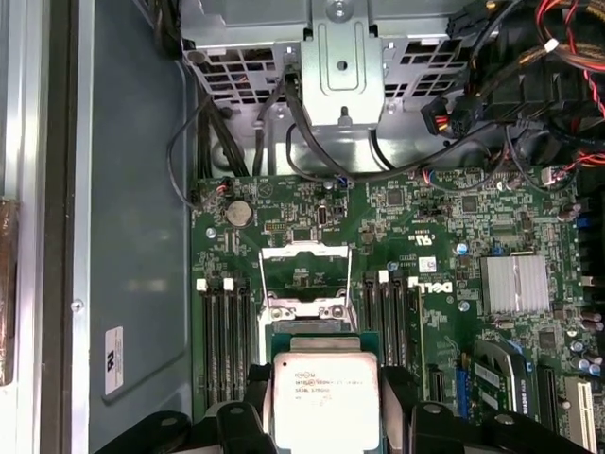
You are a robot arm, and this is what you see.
(1) Tell me the coordinates of the finned heatsink in the camera's frame of reference, where the axes are x forward, y right, z up, in centimeters.
Solution: (27.6, 15.8, -3.7)
